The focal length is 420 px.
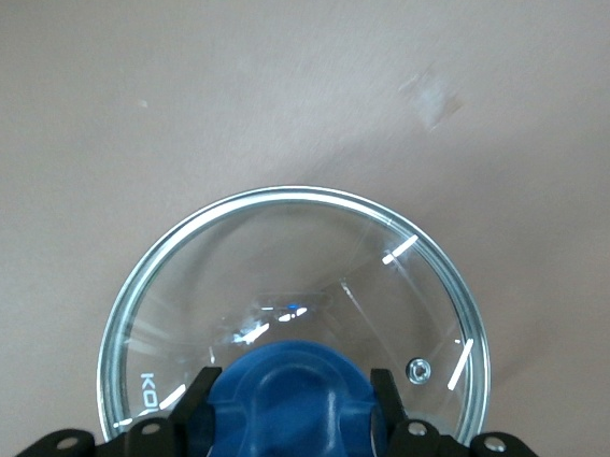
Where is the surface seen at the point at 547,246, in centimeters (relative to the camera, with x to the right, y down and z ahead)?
(14.6, 1.1, 24.3)

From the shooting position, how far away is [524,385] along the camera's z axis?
25.5 centimetres

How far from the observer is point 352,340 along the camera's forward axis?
23.4 centimetres

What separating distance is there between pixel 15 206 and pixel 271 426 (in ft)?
0.672

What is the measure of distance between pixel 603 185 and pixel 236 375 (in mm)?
234

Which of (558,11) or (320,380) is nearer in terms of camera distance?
(320,380)

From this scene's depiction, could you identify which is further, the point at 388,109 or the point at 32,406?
the point at 32,406

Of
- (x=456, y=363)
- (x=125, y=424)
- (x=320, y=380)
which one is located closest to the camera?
(x=320, y=380)

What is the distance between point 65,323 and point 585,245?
31.6 centimetres

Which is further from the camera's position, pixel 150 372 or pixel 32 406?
pixel 32 406

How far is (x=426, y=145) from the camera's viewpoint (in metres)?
0.237

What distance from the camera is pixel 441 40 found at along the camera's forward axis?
0.229 metres

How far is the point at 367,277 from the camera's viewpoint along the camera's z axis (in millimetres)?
232

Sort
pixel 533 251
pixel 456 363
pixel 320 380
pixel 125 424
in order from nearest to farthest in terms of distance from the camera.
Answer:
pixel 320 380, pixel 125 424, pixel 456 363, pixel 533 251

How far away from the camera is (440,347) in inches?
8.96

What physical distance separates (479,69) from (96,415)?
0.308m

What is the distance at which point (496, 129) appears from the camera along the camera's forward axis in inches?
9.24

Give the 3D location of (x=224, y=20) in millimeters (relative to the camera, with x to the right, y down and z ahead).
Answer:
(-44, -114, 229)

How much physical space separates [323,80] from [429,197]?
90mm

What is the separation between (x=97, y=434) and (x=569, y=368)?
299 mm

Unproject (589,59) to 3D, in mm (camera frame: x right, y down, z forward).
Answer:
(161, -96, 229)

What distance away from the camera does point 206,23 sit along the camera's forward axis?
230 millimetres

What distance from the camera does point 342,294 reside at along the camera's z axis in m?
0.233
